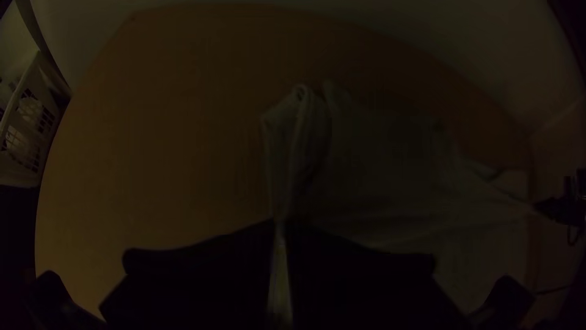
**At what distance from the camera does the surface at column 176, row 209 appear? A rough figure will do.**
15 centimeters

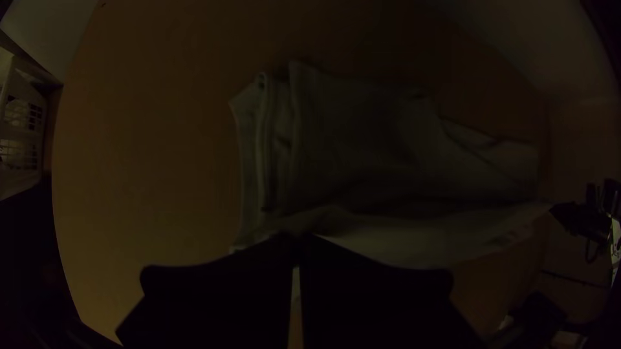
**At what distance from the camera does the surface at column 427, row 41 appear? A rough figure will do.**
25 centimeters

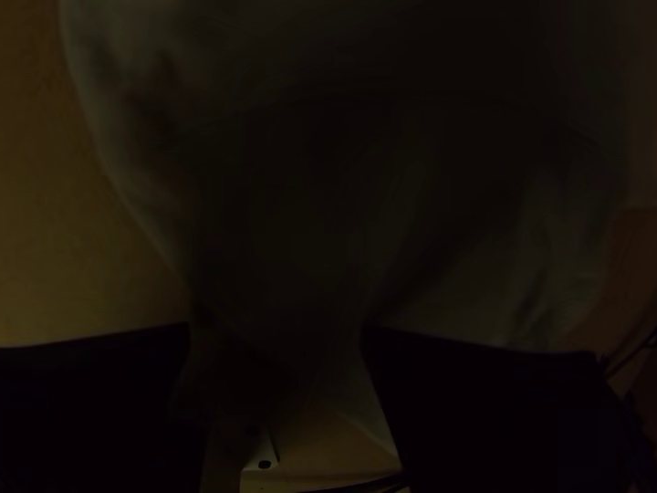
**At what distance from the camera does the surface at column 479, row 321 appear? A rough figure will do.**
13 centimeters

